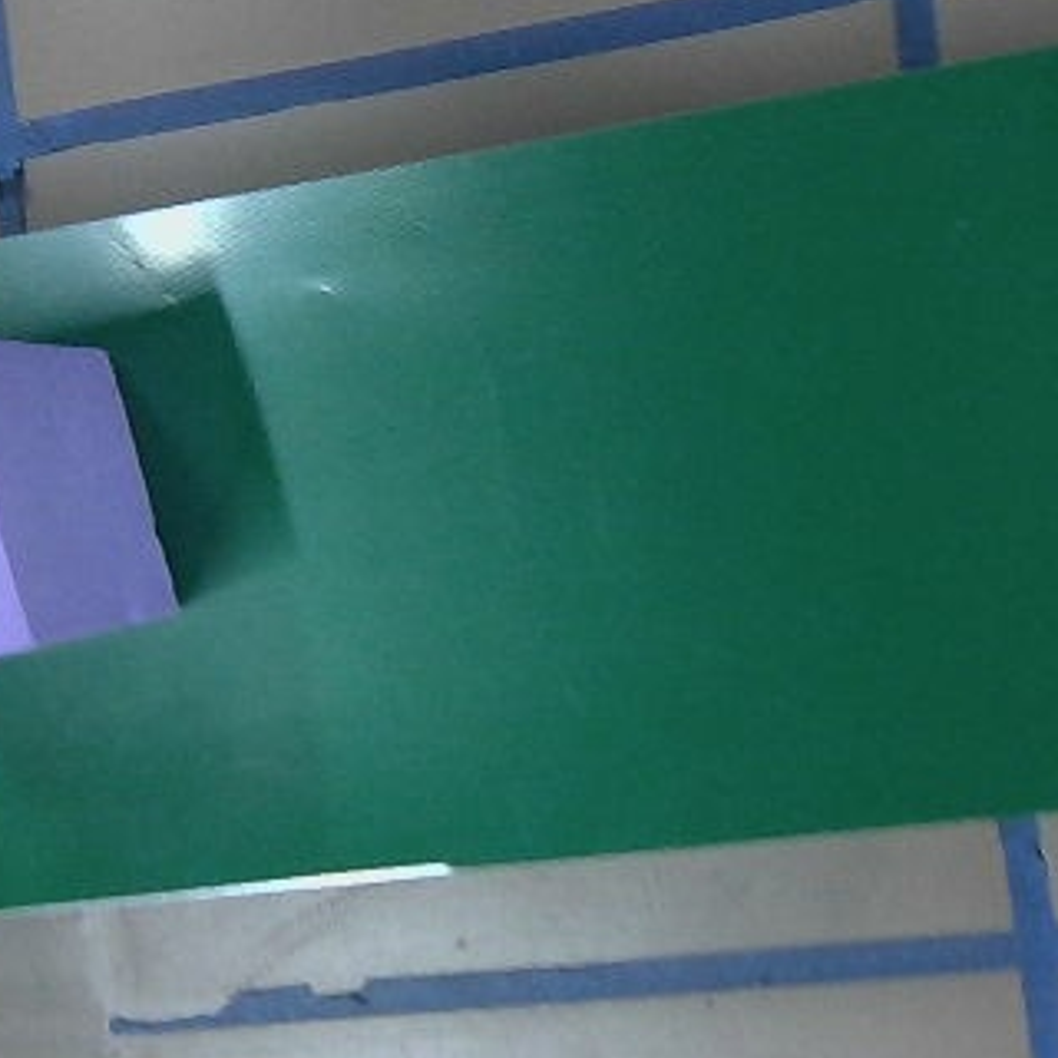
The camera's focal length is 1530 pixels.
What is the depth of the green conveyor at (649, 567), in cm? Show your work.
Actual size ≈ 14.8 cm
Edges: (606, 134), (677, 841)
Apparent size = √((677 − 606)² + (841 − 134)²) = 711 px
Depth = focal length × actual size ÷ apparent size = 1530 × 14.8 ÷ 711 = 31.8 cm
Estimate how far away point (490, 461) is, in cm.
32.3
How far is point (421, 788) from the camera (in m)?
0.33
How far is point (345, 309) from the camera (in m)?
0.33
